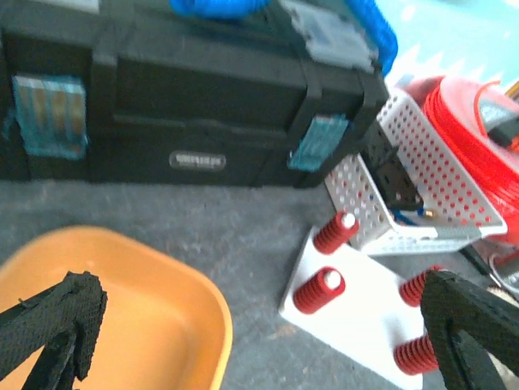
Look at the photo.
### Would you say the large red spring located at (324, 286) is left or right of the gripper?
From what I can see, right.

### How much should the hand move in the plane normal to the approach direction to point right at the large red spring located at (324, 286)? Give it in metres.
You'd move 0.055 metres right and 0.149 metres down.

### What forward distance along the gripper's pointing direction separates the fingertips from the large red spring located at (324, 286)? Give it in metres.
0.174 metres more.

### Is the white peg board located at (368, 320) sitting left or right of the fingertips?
I'm going with right.

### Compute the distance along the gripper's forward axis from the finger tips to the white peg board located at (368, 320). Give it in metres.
About 0.199 metres.

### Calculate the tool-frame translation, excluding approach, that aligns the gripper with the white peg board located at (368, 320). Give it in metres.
You'd move 0.113 metres right and 0.220 metres down.

